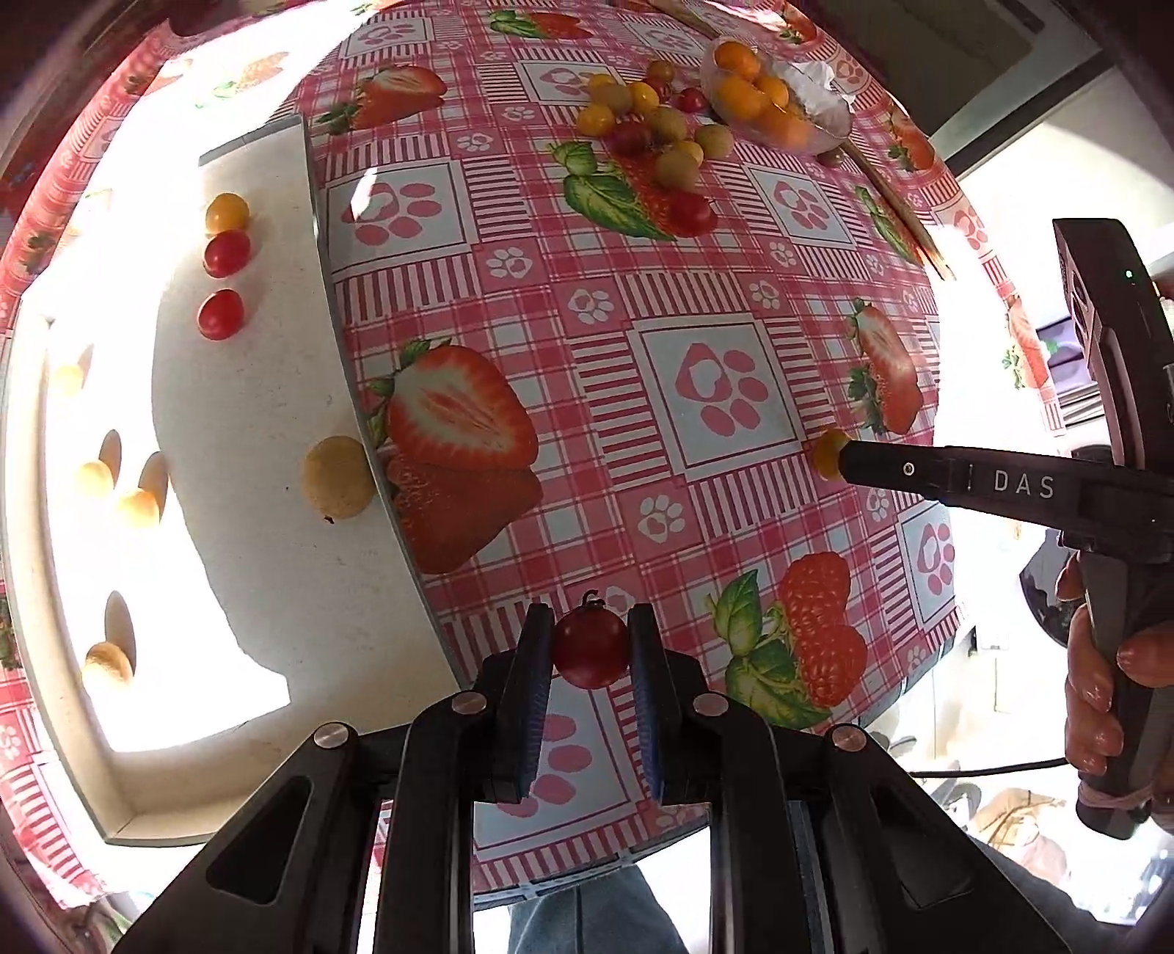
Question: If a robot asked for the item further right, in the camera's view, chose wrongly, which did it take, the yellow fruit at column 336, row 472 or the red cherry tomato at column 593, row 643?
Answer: the yellow fruit

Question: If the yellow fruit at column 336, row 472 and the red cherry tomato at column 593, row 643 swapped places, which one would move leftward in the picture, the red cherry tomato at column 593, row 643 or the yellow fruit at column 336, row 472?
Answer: the red cherry tomato

